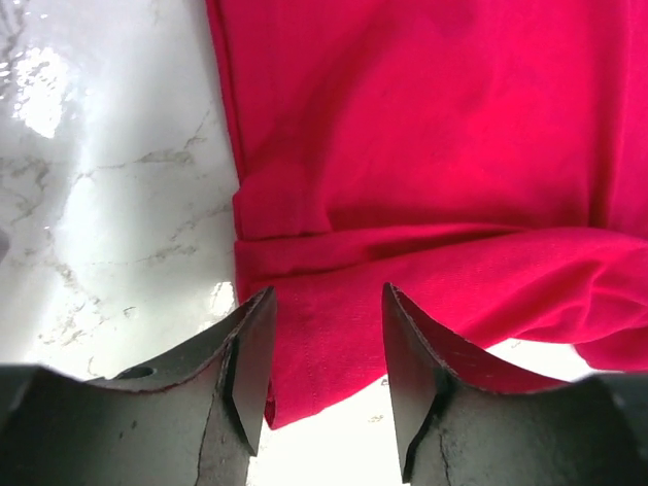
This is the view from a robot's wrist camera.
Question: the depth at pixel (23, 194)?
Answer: Approximately 12.0 centimetres

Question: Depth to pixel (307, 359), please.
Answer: Approximately 16.0 centimetres

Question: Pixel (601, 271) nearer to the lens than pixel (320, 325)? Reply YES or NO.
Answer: NO

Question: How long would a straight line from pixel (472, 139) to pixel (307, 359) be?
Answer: Approximately 11.6 centimetres

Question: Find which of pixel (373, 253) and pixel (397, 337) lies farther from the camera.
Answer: Pixel (373, 253)

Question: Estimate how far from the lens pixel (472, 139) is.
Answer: Approximately 17.3 centimetres

